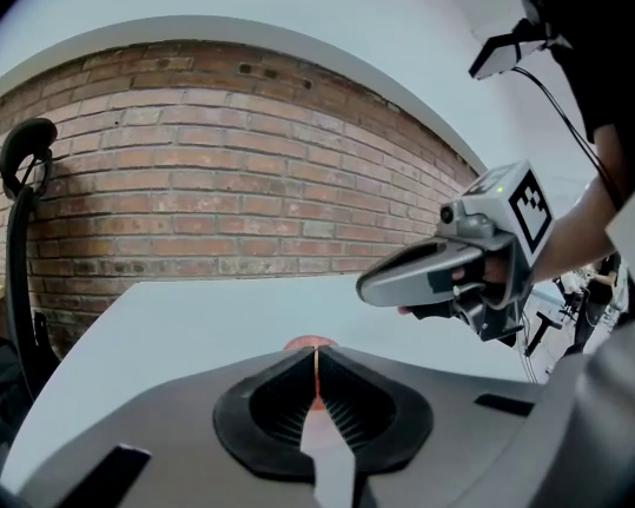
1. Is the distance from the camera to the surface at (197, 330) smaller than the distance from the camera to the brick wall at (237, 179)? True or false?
True.
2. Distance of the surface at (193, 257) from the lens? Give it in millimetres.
436
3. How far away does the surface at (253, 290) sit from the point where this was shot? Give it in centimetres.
45.0
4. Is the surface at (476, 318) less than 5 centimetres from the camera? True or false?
False.
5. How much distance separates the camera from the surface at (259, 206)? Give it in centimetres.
48.8
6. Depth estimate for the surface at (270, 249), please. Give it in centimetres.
52.7
